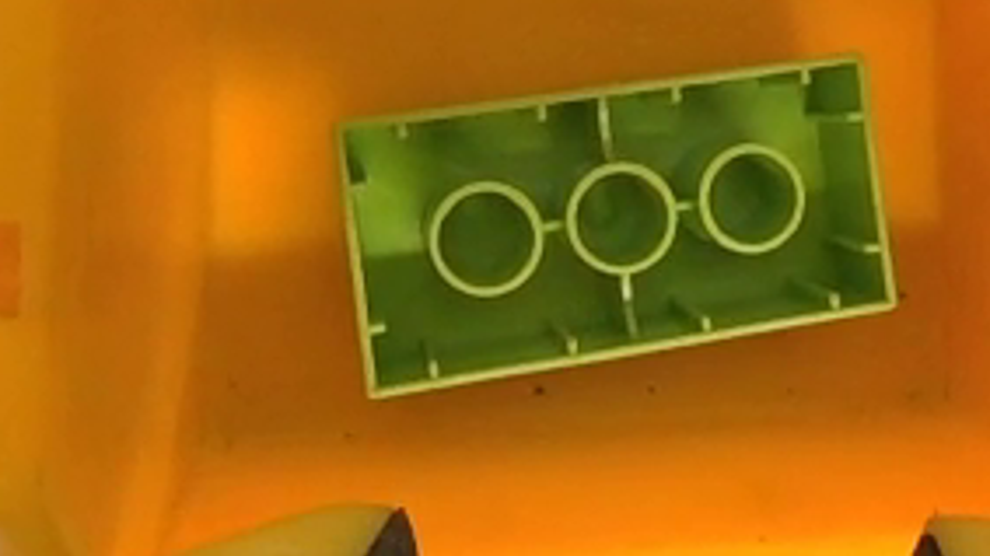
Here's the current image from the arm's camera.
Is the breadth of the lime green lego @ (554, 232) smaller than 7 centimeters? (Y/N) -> Y
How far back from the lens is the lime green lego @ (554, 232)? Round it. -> Its depth is about 16 centimeters.
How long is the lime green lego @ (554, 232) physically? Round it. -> Best guess, 6 centimeters.
